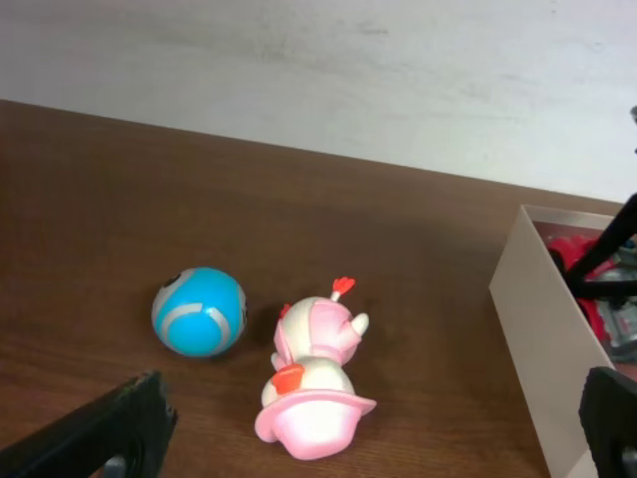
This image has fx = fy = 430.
Q: lateral offset of the pink-and-white toy located at (313, 410) from the end effector's fingertips. A rough figure will do.
=> left by 35 millimeters
Up or down, in the image from the gripper's camera, to point the fingers at the pink-and-white toy located at (313, 410)?
=> down
Report fingertip-to-blue ball located at (201, 300) range. A rough figure will do.
=> 203 millimeters
